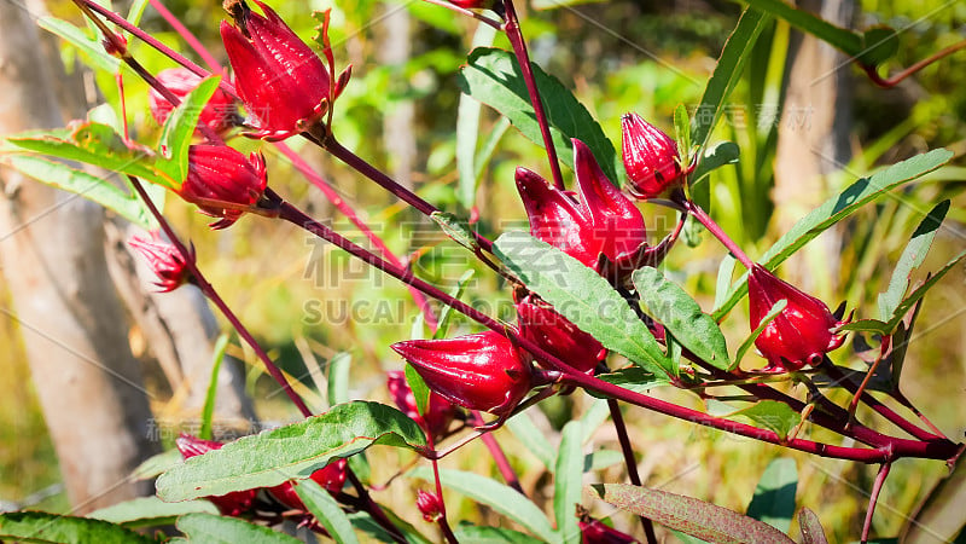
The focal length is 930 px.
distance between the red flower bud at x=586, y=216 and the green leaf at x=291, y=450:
4.8 inches.
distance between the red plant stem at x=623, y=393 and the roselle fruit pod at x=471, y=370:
1.9 inches.
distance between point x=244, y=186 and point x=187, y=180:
0.7 inches.
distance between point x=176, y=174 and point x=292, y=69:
2.0 inches.
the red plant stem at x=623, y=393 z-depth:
11.1 inches.
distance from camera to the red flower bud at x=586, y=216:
12.2 inches.
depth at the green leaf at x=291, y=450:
11.1 inches.
